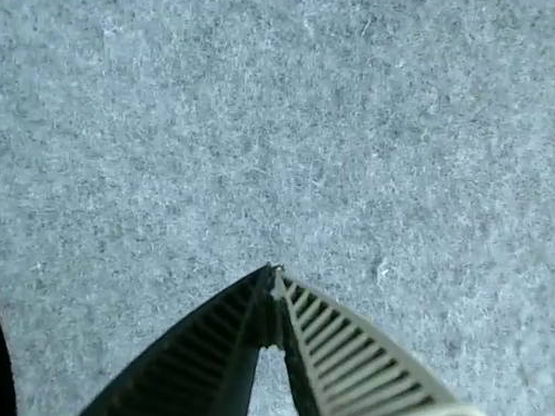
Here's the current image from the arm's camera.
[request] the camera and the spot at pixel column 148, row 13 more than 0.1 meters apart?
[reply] yep
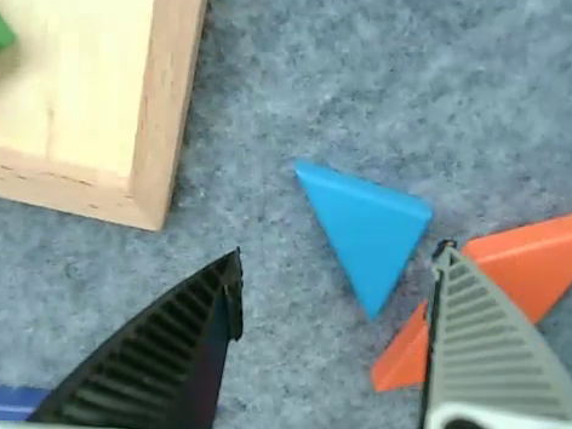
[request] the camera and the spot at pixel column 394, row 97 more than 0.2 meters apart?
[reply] nope
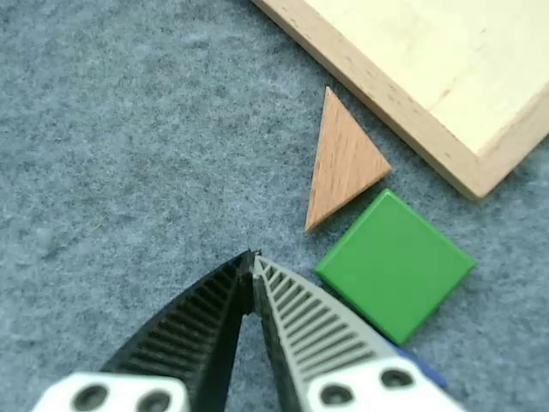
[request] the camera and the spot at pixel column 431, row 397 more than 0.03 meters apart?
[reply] yep
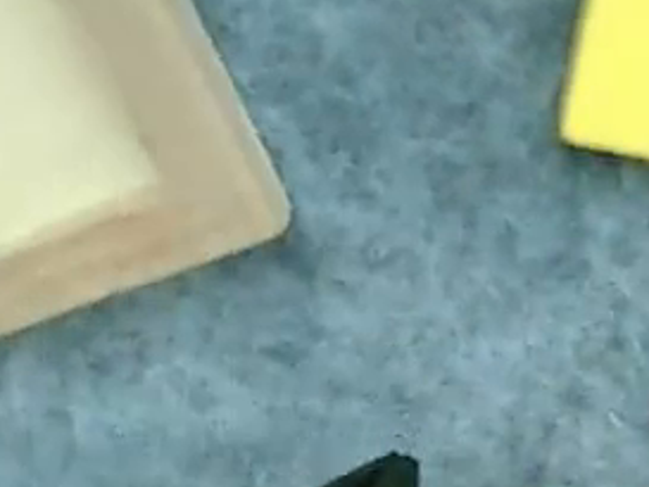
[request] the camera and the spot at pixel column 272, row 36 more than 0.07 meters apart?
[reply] yep
